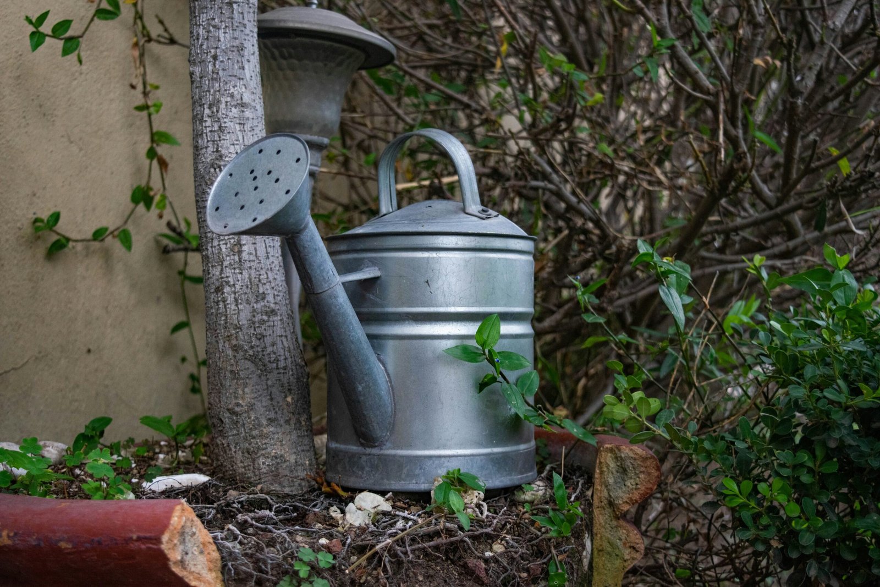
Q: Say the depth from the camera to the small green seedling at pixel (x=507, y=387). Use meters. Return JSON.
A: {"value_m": 1.24}
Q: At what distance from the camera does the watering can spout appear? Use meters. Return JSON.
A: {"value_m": 1.09}
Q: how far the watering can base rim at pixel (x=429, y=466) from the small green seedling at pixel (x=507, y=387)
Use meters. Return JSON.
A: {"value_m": 0.12}
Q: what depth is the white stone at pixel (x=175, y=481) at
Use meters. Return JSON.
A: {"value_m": 1.27}
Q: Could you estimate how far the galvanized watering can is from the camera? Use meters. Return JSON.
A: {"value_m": 1.26}
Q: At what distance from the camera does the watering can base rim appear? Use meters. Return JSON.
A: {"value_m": 1.24}
